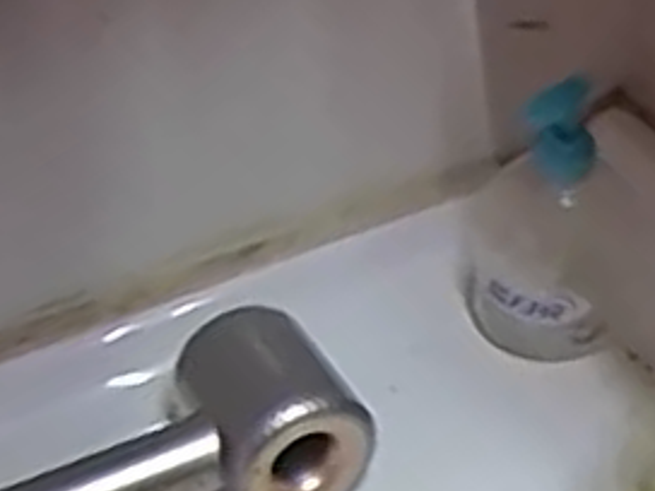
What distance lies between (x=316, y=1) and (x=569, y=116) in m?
0.14

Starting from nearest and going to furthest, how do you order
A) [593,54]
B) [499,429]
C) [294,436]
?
[294,436] → [499,429] → [593,54]

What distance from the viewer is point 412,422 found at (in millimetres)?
772

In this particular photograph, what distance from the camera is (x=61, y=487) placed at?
693 millimetres

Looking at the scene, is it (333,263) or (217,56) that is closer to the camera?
(217,56)

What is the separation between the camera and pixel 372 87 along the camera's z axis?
2.553ft

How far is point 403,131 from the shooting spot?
814 millimetres

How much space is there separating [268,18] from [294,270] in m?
0.18

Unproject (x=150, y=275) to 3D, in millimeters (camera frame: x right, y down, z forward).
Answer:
(-97, 17, 808)

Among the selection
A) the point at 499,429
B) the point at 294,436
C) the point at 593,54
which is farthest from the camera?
the point at 593,54

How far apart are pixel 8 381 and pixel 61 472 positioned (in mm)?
98

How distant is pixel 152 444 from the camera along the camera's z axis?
70.7cm

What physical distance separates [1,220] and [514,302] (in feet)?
0.88

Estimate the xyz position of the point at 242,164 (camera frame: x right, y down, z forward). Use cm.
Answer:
(-4.5, -4.3, 77.4)

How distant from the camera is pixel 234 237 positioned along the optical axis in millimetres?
818

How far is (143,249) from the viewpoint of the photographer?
0.79 m

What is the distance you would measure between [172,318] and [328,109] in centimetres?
14.6

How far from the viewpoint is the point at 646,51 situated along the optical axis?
851 millimetres

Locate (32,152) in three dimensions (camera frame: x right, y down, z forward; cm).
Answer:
(-14.1, -4.5, 70.9)

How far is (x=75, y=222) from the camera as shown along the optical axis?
0.77 meters

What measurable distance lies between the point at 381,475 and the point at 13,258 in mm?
225

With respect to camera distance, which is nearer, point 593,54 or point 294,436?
point 294,436
